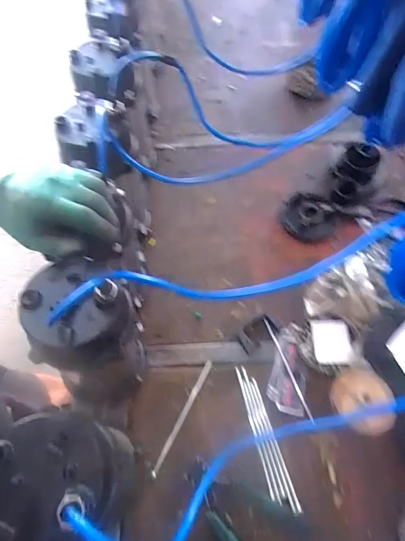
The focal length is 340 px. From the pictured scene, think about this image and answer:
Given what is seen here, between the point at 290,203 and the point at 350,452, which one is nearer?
the point at 350,452

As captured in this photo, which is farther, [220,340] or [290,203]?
[290,203]

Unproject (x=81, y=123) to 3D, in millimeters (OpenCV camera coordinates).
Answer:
(-180, -218, 508)

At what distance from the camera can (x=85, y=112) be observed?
1.728ft

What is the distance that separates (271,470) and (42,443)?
345 millimetres

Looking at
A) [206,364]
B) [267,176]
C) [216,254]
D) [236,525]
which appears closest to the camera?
[236,525]

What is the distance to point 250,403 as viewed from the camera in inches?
21.63

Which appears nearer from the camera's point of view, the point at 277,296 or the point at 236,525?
the point at 236,525

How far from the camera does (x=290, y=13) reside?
964 mm

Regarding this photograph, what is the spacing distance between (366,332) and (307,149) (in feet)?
1.351

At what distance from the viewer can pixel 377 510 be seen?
0.490 meters

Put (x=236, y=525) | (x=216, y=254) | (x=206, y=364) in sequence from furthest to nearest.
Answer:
(x=216, y=254), (x=206, y=364), (x=236, y=525)

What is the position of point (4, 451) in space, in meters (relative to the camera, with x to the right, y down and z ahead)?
(-0.175, 0.160, 0.303)

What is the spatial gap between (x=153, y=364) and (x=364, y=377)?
34.6 centimetres

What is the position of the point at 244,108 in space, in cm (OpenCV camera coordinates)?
(11.2, -43.4, 92.0)

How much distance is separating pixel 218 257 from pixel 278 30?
0.786 metres

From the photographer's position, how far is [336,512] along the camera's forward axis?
492 millimetres

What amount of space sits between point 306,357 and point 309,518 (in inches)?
8.99

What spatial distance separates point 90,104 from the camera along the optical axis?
0.529 metres

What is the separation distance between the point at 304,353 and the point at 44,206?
0.462 metres

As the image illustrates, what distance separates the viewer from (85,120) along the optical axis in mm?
523

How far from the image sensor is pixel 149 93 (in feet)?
3.262

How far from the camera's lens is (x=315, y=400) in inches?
21.62
